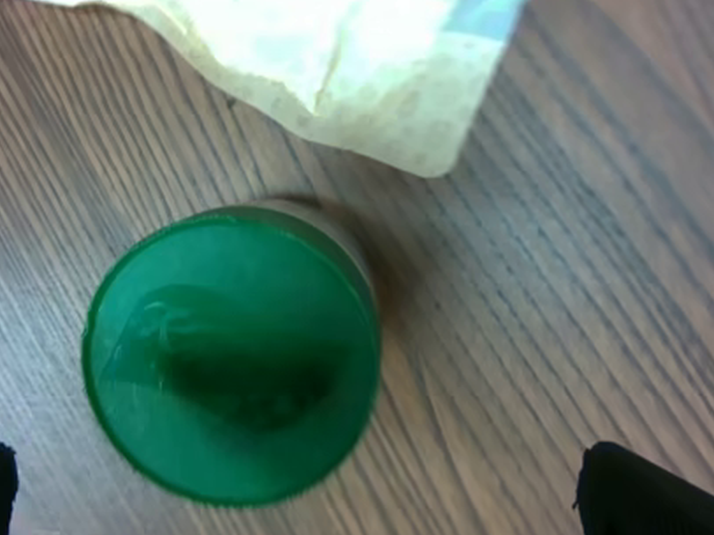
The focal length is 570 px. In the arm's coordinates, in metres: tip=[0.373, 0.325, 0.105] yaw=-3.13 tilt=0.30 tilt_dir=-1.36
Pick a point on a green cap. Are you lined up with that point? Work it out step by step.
Green cap: pixel (233, 333)
Going straight down, the gripper lands at: (316, 403)
Gap right in the image ≈ -0.018 m
Gap up in the image ≈ 0.014 m
Image right, in the arm's axes = (cos(yaw), sin(yaw)) = (cos(-3.13), sin(-3.13)) = (-1.000, -0.012)
Image up, in the arm's axes = (-sin(yaw), cos(yaw)) = (0.012, -1.000)
Move = gap right · image right + gap up · image up = -0.018 · (-1.000, -0.012) + 0.014 · (0.012, -1.000) = (0.018, -0.014) m
New position = tip + move = (0.373, 0.325) + (0.018, -0.014) = (0.391, 0.311) m
Length of the move = √(0.018² + (-0.014)²) = 0.023 m
Lined up (within 0.02 m)? 0.023 ≥ 0.02, so no
